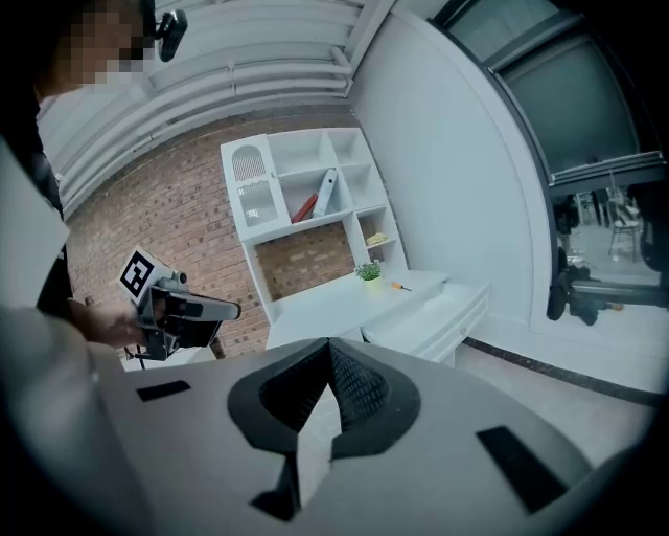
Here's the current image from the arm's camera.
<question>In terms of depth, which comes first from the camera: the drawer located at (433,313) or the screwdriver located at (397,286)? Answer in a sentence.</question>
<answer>Between the drawer located at (433,313) and the screwdriver located at (397,286), the one that comes first in depth is the drawer.</answer>
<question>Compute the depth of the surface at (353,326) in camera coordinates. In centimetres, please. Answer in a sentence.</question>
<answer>Seen from the camera, the surface at (353,326) lies at a depth of 60.1 cm.</answer>
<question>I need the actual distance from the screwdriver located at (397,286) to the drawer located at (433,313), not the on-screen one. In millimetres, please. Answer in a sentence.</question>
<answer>The drawer located at (433,313) lies at a distance from the screwdriver located at (397,286) of about 231 mm.</answer>
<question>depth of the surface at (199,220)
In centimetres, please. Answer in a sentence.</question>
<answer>The estimated depth of the surface at (199,220) from the camera is 95.9 cm.</answer>
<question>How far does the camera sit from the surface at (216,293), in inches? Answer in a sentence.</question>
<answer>The surface at (216,293) has a depth from the camera of 39.4 in.</answer>
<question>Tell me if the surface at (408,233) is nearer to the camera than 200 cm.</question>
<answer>Yes.</answer>
